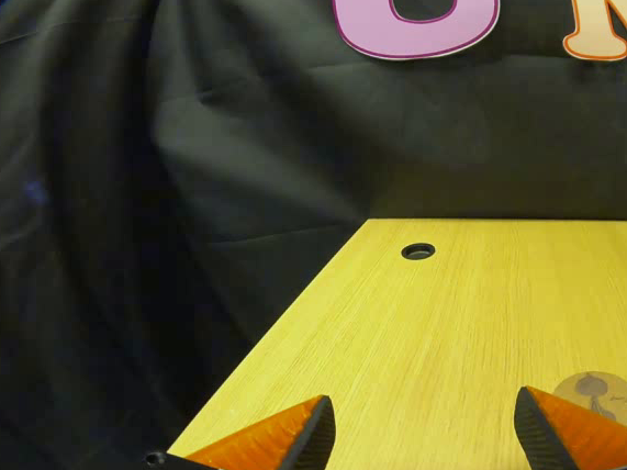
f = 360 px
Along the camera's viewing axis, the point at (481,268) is 18 in out.
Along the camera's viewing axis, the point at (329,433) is 5 in out.
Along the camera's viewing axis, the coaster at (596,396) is 7 in out.
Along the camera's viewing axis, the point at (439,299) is 16 in out.
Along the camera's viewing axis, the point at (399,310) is 16 in out.
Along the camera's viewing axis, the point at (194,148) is 26 in out.
